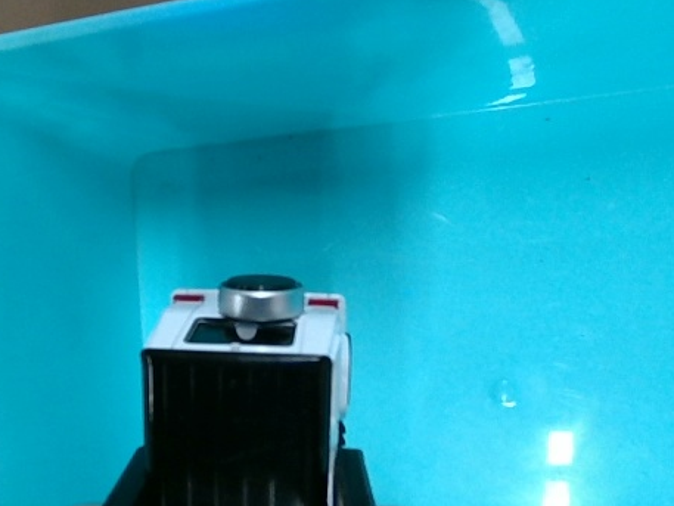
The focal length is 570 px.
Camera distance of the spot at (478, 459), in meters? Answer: 0.225
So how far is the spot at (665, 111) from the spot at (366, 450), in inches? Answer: 6.7
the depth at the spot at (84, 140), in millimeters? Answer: 214
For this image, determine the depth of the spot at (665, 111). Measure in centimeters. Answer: 21.9
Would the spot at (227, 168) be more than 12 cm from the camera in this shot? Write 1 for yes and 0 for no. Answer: 1
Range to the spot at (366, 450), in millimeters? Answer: 229
